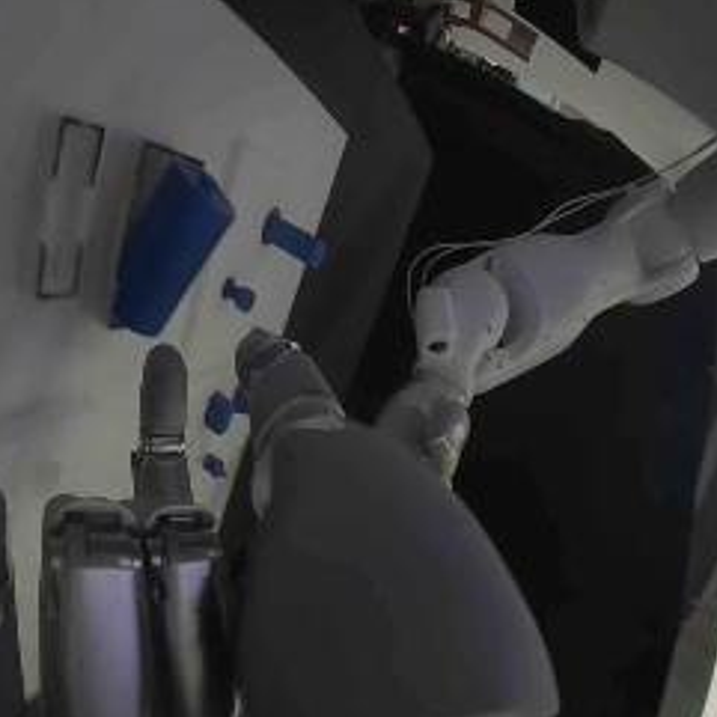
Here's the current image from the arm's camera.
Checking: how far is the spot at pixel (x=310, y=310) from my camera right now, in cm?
43.7 cm
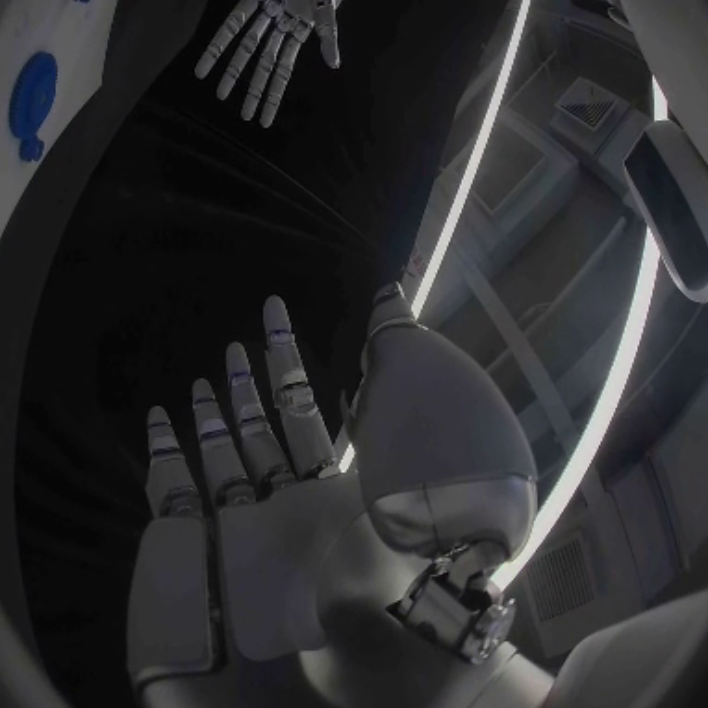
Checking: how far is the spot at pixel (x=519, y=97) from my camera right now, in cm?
180.3 cm
